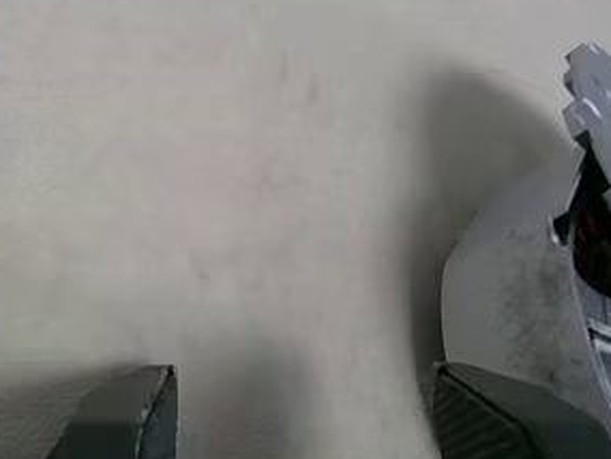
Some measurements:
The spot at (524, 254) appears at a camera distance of 12.7cm.
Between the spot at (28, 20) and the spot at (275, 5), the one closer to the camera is the spot at (28, 20).
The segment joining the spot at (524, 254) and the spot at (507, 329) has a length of 1.2cm.
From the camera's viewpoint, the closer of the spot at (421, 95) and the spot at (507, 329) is the spot at (507, 329).
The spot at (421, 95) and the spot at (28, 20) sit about 8.2cm from each other.
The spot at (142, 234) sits 10.8cm from the camera.
